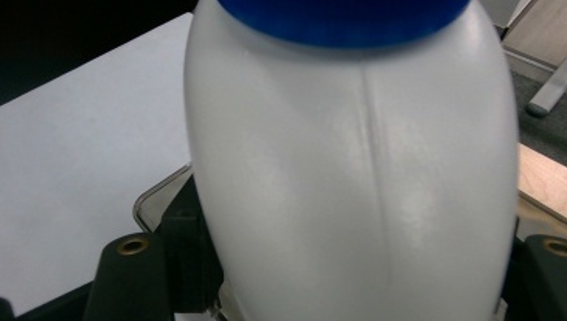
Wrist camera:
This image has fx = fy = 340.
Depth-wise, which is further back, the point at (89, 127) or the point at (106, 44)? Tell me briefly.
Looks like the point at (106, 44).
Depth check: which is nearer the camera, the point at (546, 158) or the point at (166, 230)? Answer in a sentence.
The point at (166, 230) is the nearer one.
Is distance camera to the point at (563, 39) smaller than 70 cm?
no
